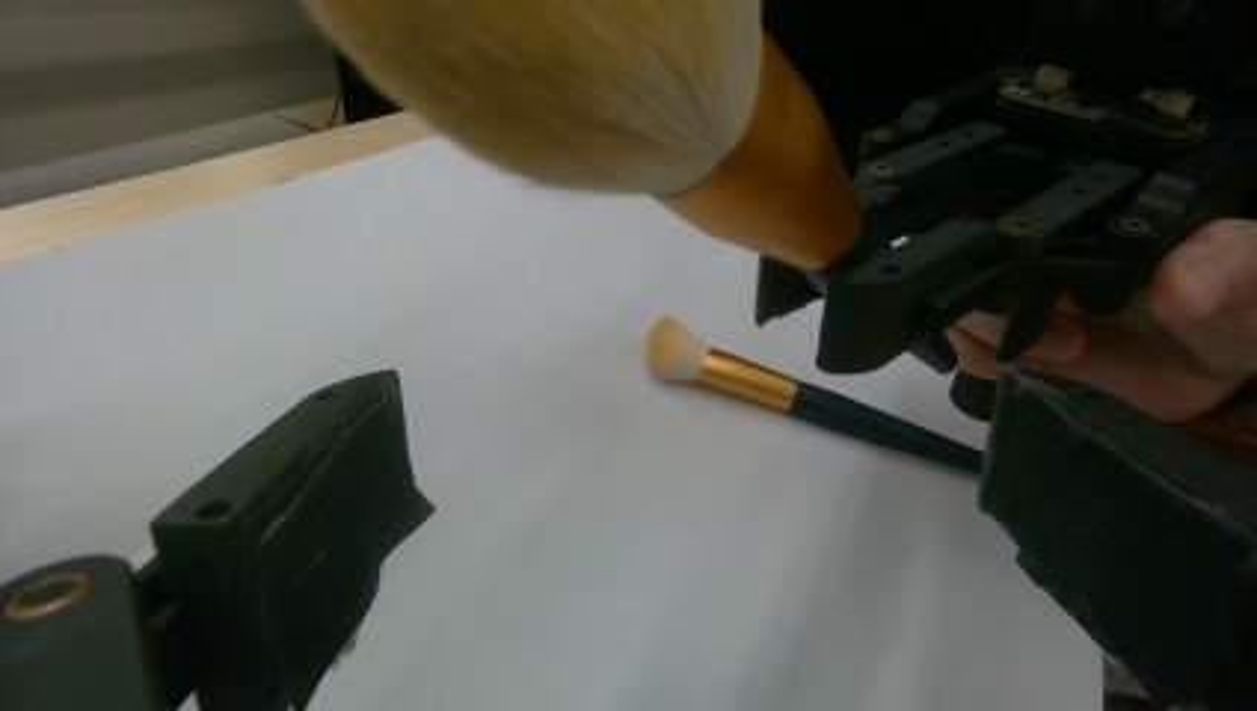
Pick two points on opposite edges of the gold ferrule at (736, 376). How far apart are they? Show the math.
Actual span: about 4.5 cm
Edge pixels: (705, 365), (794, 398)
Span in the image = sqrt((794 - 705)^2 + (398 - 365)^2) = 95 px
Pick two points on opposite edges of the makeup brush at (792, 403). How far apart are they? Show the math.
Actual span: about 13.9 cm
Edge pixels: (647, 340), (913, 456)
Span in the image = sqrt((913 - 647)^2 + (456 - 340)^2) = 290 px
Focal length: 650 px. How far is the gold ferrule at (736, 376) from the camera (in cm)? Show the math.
Depth = focal length * actual span / span in the image = 650 * 4.5 / 95 = 30.8 cm
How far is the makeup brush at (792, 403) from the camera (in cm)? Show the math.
Depth = focal length * actual span / span in the image = 650 * 13.9 / 290 = 31.2 cm
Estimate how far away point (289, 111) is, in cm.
164.5
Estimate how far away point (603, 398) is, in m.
0.305
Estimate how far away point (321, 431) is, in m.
0.074
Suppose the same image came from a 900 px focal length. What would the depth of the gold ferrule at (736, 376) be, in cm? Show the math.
Depth = focal length * actual span / span in the image = 900 * 4.5 / 95 = 42.6 cm
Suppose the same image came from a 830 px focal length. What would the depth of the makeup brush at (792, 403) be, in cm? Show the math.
Depth = focal length * actual span / span in the image = 830 * 13.9 / 290 = 39.8 cm
